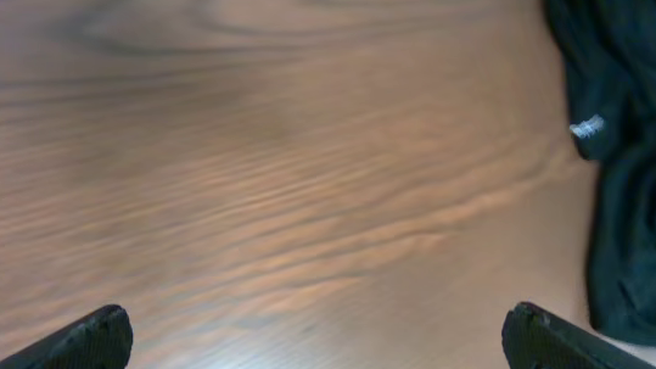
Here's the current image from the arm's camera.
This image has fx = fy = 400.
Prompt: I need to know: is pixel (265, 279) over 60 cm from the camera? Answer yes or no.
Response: No

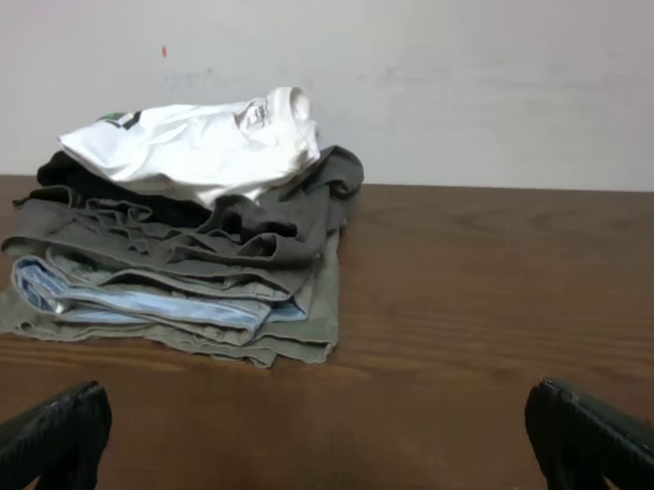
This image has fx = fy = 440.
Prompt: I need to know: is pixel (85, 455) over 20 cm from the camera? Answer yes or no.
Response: No

